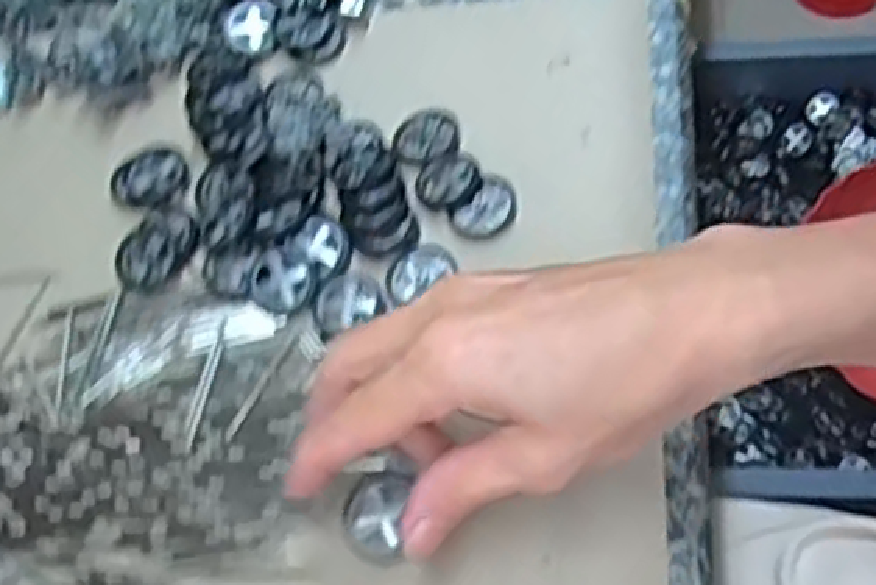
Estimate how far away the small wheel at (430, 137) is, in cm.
42.3
